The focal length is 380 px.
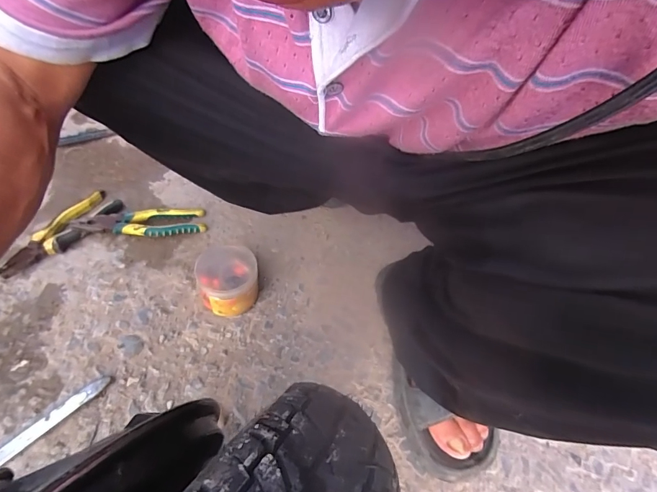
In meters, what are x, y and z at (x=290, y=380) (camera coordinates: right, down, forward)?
(-0.051, 0.175, 0.498)

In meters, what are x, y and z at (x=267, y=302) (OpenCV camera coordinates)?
(-0.092, 0.083, 0.560)

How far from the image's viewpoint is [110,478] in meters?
0.167

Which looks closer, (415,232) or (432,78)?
(432,78)

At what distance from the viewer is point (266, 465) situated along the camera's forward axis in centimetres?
13.4

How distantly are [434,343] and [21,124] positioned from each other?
371mm

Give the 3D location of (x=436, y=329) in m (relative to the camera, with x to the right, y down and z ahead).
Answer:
(0.099, 0.078, 0.368)

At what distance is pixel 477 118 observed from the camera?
0.211 metres

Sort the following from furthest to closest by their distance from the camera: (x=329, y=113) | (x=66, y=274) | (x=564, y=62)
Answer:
(x=66, y=274)
(x=329, y=113)
(x=564, y=62)

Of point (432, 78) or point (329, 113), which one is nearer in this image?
point (432, 78)

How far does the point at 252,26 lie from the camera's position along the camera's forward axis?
9.53 inches

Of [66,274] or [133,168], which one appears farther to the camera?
[133,168]

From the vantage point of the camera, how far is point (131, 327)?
506 mm

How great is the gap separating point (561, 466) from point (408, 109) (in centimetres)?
47.8

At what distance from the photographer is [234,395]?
475 millimetres

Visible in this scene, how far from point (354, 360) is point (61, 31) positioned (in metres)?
0.462

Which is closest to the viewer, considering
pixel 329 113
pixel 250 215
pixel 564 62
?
pixel 564 62

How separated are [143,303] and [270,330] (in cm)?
18.7

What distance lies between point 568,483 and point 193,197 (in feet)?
2.160

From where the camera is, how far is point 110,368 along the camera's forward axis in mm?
472

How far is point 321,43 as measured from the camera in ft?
0.780

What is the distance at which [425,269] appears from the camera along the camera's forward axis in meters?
0.455

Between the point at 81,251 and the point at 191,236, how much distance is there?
16.4 centimetres
